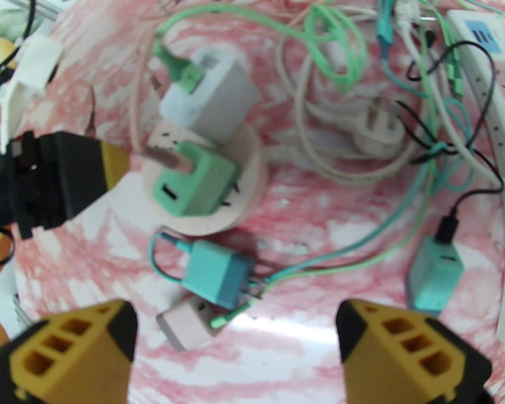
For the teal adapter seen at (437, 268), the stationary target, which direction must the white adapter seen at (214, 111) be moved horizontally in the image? right
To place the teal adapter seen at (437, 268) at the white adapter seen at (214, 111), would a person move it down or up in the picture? up
